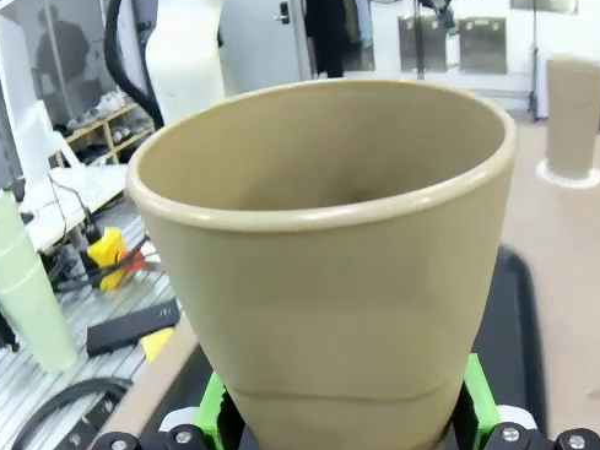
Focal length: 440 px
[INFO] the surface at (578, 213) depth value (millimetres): 449
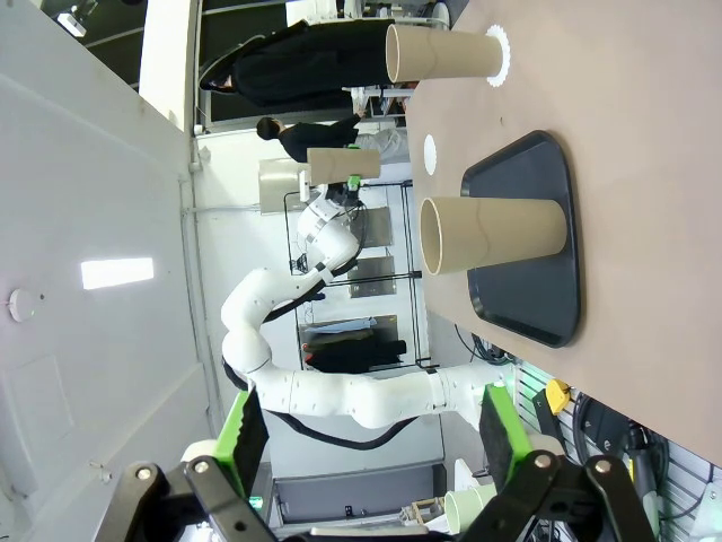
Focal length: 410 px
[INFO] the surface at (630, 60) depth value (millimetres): 273
